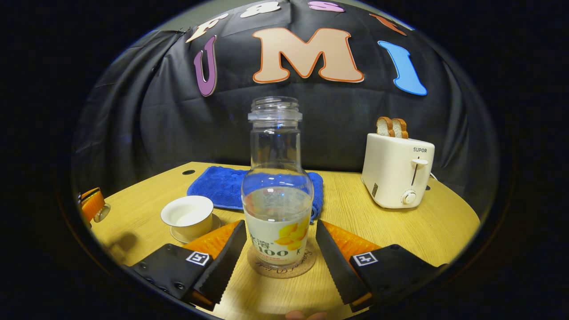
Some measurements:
Question: Quick one: depth of the white toaster located at <397, 170>?
A. 43 cm
B. 21 cm
Answer: B

Question: The white toaster located at <397, 170> is how far from the white teacup located at <187, 217>?
A. 214 cm
B. 37 cm
C. 120 cm
D. 67 cm
Answer: B

Question: How much farther than the spot at pixel <397, 214> is the spot at pixel <326, 183> from the camera?
A. 32 cm
B. 21 cm
Answer: B

